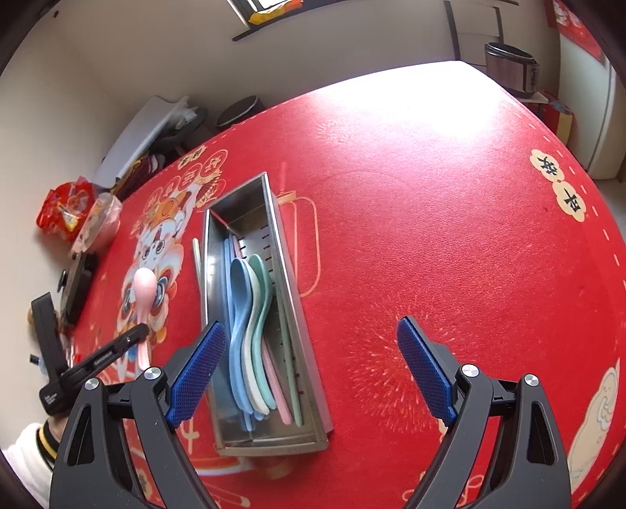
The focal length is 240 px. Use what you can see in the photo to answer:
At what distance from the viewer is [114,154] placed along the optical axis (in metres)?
0.77

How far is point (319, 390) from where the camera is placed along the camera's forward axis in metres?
0.16

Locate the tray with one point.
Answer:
[274,444]

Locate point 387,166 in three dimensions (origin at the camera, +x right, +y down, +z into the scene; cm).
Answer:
(9.2, -10.9, 25.7)

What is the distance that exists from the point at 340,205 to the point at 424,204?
90 millimetres

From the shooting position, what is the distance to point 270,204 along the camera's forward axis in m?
0.24

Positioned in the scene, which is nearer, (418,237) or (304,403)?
(304,403)

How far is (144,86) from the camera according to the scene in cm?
82.7

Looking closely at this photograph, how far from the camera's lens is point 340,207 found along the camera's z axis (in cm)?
25.6

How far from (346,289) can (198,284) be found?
19.5cm

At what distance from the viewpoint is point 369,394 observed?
0.532 feet

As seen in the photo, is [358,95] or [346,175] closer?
[346,175]

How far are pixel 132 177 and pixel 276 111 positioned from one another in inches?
27.63

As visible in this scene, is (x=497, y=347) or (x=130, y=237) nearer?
(x=497, y=347)

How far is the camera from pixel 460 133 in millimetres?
237

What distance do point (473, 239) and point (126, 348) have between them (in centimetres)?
37.8

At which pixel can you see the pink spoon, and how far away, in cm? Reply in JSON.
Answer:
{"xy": [144, 286], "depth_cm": 27.2}

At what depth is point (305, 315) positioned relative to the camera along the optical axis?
215mm

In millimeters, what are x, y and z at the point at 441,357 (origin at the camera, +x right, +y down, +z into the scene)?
(51, 37, 78)
